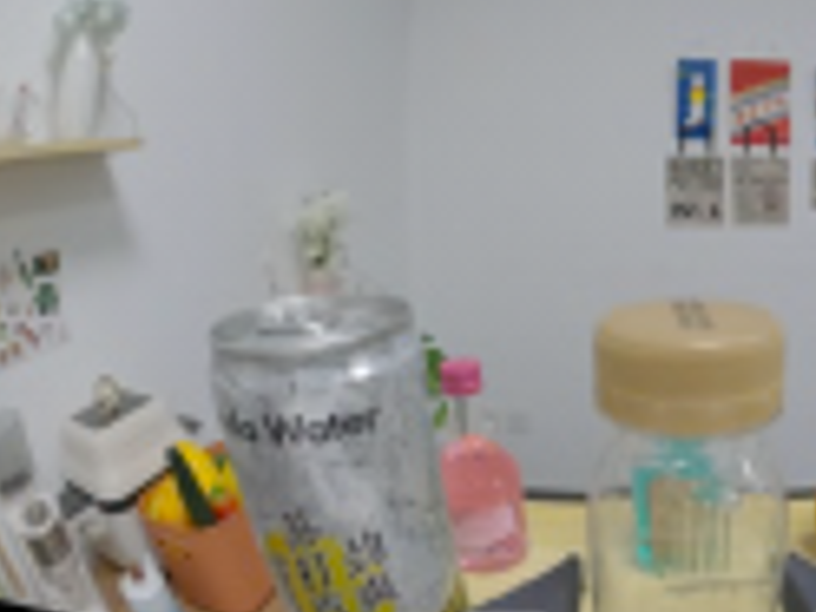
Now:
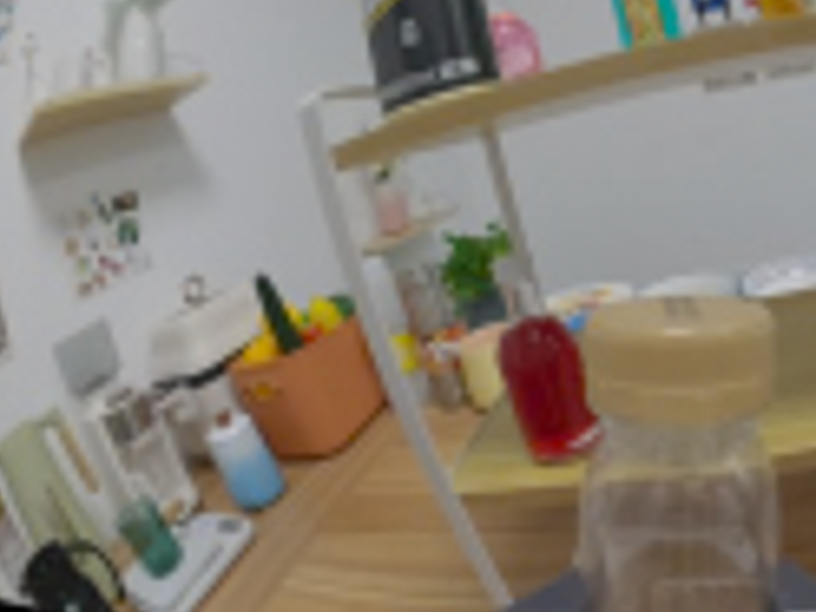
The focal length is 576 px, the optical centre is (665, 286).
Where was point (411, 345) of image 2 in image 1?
hidden
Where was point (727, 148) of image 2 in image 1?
[681, 285]
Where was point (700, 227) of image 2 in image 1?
hidden
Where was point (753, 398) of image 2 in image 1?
moved
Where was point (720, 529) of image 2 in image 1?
moved
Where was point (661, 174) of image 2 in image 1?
[608, 298]
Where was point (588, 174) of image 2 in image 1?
[534, 282]
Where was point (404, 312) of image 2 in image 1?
hidden
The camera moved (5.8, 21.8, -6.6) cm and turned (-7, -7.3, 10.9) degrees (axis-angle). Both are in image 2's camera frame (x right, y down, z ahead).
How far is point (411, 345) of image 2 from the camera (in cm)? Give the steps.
Match in image 1: hidden, so can't triangulate
Depth by eye ≈ 71.1 cm
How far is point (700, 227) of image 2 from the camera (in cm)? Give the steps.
Match in image 1: hidden, so can't triangulate
Depth by eye ≈ 208.8 cm
